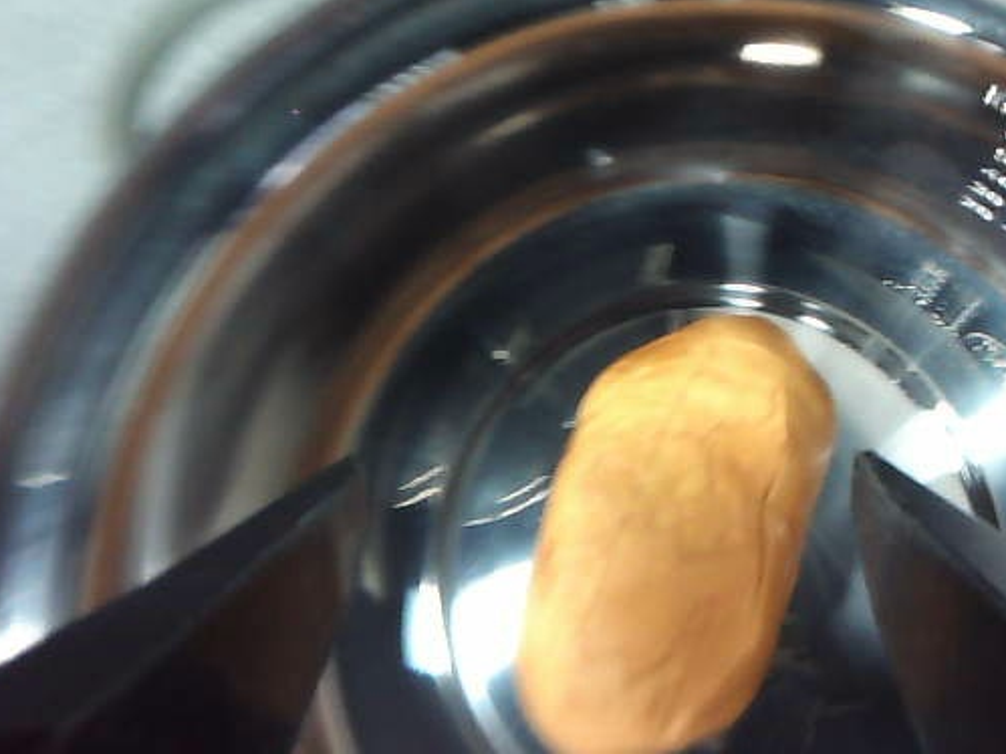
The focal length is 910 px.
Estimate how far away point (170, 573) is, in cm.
9.2
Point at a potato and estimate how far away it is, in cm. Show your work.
Pixel: (682, 523)
Edges: (547, 503), (797, 575)
Size in pixels = √((797 − 547)² + (575 − 503)²) = 260 px
True size ≈ 4.6 cm
Depth = focal length × true size ÷ size in pixels = 910 × 4.6 ÷ 260 = 16.1 cm
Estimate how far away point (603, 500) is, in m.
0.16
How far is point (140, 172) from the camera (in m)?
0.16
